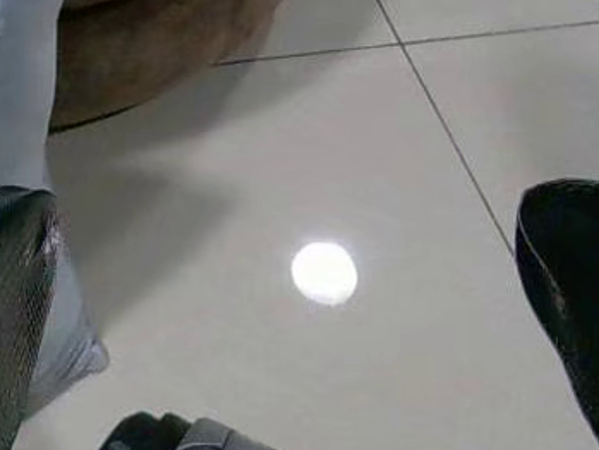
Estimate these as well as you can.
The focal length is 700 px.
am i right that point (x=586, y=229) is further from camera than point (x=438, y=45)
A. Yes
B. No
B. No
Is point (x=69, y=443) nearer the camera than point (x=467, y=426), or is it the reverse?
A. point (x=69, y=443)
B. point (x=467, y=426)
A. point (x=69, y=443)
At what distance from the camera does point (x=328, y=284) appear?
A. 92cm
B. 44cm
C. 64cm
D. 134cm
C. 64cm
i need the depth for point (x=88, y=395)
A. 26cm
B. 54cm
B. 54cm
If you measured straight from point (x=467, y=426) to point (x=69, y=443) with a ruler, what would you get?
A. 32cm
B. 17cm
A. 32cm
What is the distance between the camera and point (x=239, y=364)?
A. 30cm
B. 58cm
B. 58cm
how far between point (x=438, y=45) and point (x=328, y=284)
A. 60cm
B. 35cm
B. 35cm
